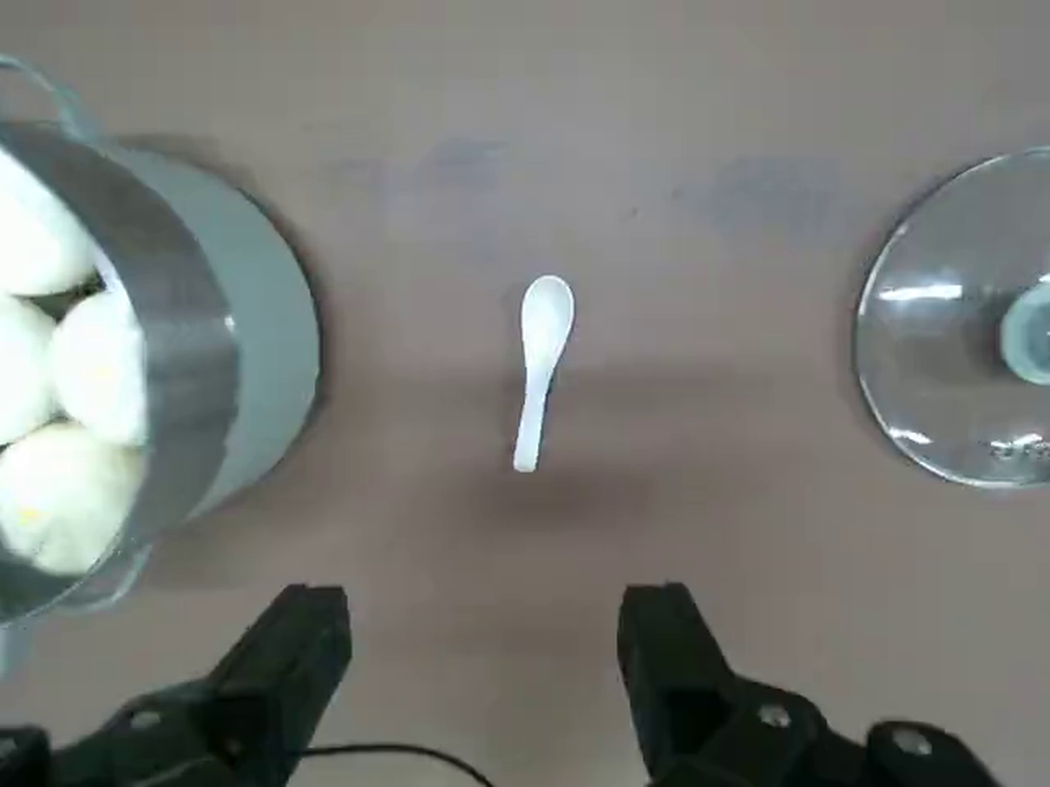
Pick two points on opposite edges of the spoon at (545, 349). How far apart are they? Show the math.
Actual span ≈ 12.0 cm
Opposite edges: (542, 437), (549, 275)
Span in pixels = √((549 - 542)² + (437 - 275)²) = 162 px
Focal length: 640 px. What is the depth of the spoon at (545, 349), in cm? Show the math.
Depth = focal length · actual span / span in pixels = 640 · 12.0 / 162 = 47.4 cm
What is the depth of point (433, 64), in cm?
42.8
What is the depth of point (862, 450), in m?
0.47
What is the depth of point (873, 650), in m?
0.50
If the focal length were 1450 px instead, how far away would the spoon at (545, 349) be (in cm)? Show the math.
Depth = focal length · actual span / span in pixels = 1450 · 12.0 / 162 = 107.4 cm
